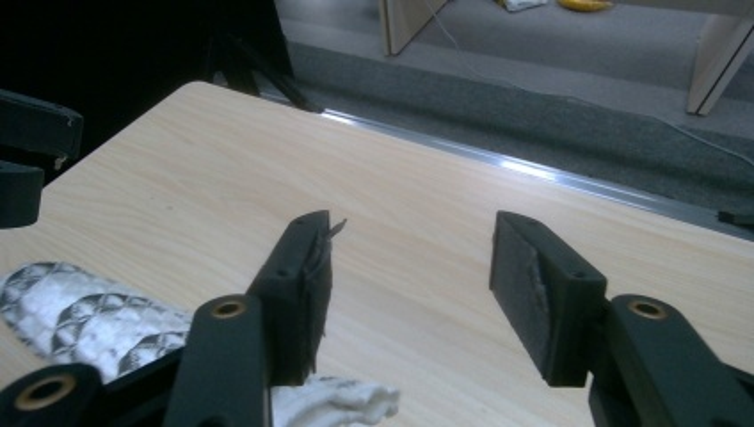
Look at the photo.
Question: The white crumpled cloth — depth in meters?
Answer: 0.14 m

